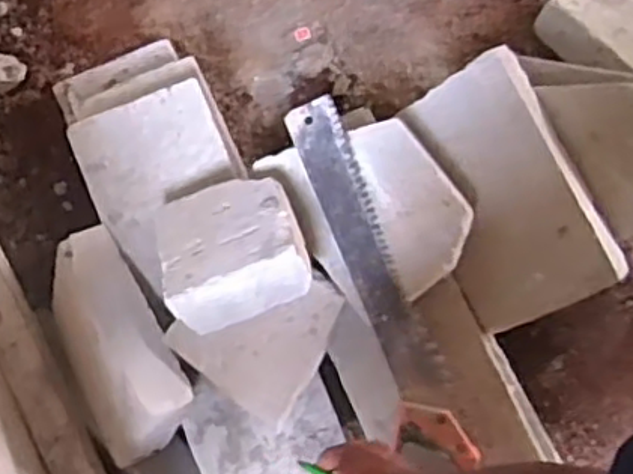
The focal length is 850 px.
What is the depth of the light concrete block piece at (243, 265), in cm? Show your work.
Opposite edges: (161, 284), (302, 234)
Actual span ≈ 18.7 cm
Apparent span = √((302 - 161)² + (284 - 234)²) = 150 px
Distance = focal length × actual span / apparent span = 850 × 18.7 / 150 = 106.0 cm
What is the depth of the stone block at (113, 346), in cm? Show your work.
Opposite edges: (58, 246), (163, 447)
Actual span ≈ 30.1 cm
Apparent span = √((163 - 58)² + (447 - 246)²) = 227 px
Distance = focal length × actual span / apparent span = 850 × 30.1 / 227 = 112.7 cm
